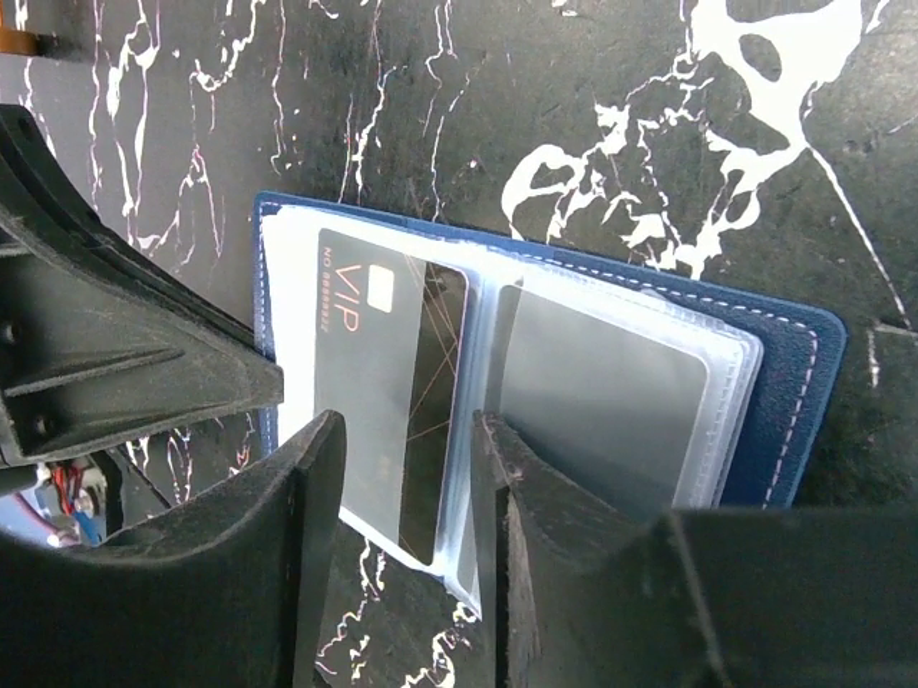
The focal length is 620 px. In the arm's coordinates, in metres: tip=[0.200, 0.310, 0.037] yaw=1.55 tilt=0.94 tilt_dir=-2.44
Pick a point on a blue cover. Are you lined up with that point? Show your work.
Blue cover: at (801, 330)
Where the gripper would land, going straight down: (439, 411)
Error right in the picture ≈ 0.076 m
Error up in the picture ≈ 0.029 m
Picture right, in the arm's axes = (cos(yaw), sin(yaw)) = (cos(1.55), sin(1.55)) = (0.021, 1.000)
Picture up, in the arm's axes = (-sin(yaw), cos(yaw)) = (-1.000, 0.021)
Move = error right × picture right + error up × picture up = 0.076 × (0.021, 1.000) + 0.029 × (-1.000, 0.021) = (-0.027, 0.077) m
Goal = tip + move = (0.200, 0.310) + (-0.027, 0.077) = (0.173, 0.387) m
Distance to move = √((-0.027)² + 0.077²) = 0.082 m
Lined up (within 0.02 m)? 0.082 ≥ 0.02, so no
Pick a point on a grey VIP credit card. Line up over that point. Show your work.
Grey VIP credit card: at (392, 297)
Where the gripper would land, going straight down: (439, 411)
Error right in the picture ≈ -0.015 m
Error up in the picture ≈ 0.028 m
Picture right, in the arm's axes = (cos(yaw), sin(yaw)) = (cos(1.55), sin(1.55)) = (0.021, 1.000)
Picture up, in the arm's axes = (-sin(yaw), cos(yaw)) = (-1.000, 0.021)
Move = error right × picture right + error up × picture up = -0.015 × (0.021, 1.000) + 0.028 × (-1.000, 0.021) = (-0.028, -0.014) m
Goal = tip + move = (0.200, 0.310) + (-0.028, -0.014) = (0.172, 0.296) m
Distance to move = √((-0.028)² + (-0.014)²) = 0.031 m
Lined up to begin with (within 0.02 m)? 0.031 ≥ 0.02, so no
